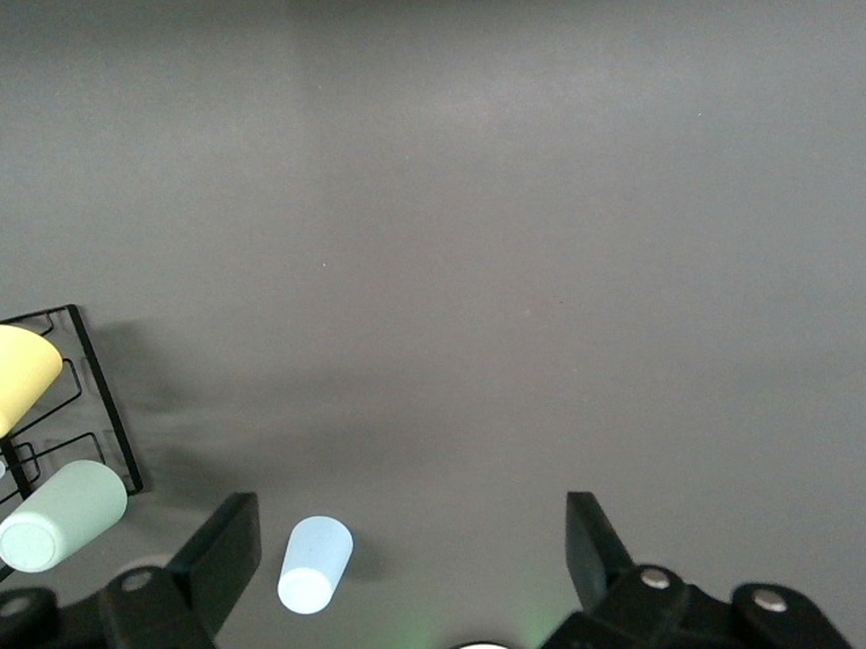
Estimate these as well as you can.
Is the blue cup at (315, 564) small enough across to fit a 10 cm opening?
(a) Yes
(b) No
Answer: (a) Yes
